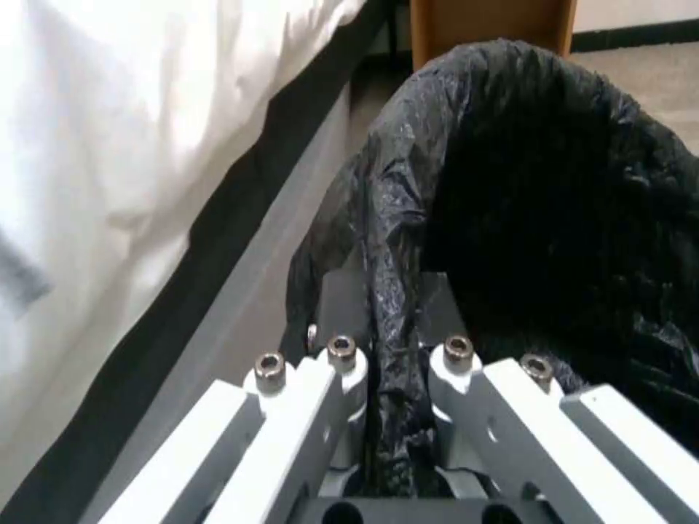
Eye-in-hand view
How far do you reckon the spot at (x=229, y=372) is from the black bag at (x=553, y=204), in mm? Roughly 359 millimeters in a straight line.
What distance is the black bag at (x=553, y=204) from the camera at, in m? It's about 0.188 meters away.
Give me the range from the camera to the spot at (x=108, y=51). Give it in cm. 21.3 centimeters, roughly.
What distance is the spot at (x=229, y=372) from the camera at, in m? 0.417 meters from the camera.
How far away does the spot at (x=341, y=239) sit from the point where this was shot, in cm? Depth: 14.0 centimeters.
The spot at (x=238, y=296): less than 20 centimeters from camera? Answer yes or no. No.
